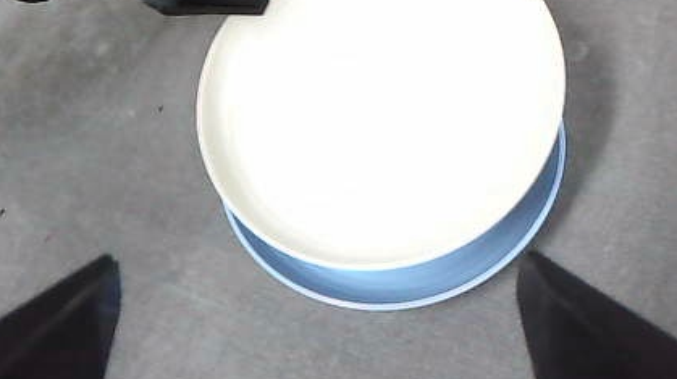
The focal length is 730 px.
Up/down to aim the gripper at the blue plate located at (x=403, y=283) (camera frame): Down
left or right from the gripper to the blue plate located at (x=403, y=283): Right
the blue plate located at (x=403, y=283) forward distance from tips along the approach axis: 8.8 inches
